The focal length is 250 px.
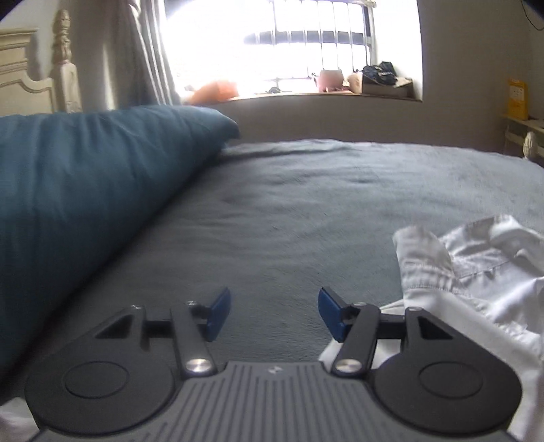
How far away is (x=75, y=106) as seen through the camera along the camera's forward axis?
0.72 metres

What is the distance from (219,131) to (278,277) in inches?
17.29

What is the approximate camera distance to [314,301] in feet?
0.78

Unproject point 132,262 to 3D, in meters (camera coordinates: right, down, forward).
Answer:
(-0.189, 0.043, 0.301)

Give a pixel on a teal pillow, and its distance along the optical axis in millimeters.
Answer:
(78, 190), 237 millimeters

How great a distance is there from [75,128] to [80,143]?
0.06 metres

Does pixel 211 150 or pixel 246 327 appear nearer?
pixel 246 327

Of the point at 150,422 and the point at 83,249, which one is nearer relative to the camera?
the point at 150,422

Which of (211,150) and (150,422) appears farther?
(211,150)

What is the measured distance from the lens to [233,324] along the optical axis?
21.9 centimetres

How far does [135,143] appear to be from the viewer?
0.36 meters

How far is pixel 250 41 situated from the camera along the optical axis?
165.1 centimetres

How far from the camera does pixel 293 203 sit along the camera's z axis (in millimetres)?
414

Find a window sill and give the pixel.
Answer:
[318, 93]

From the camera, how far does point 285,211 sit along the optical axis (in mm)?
394

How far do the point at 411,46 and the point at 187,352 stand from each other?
1800 mm

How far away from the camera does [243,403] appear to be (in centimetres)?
4.7

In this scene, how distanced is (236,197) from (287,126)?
101.2 cm

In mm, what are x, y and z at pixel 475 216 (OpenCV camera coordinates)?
(340, -25, 326)

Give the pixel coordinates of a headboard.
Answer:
(27, 97)

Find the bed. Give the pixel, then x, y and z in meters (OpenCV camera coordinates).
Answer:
(306, 204), at (0.053, -0.043, 0.407)
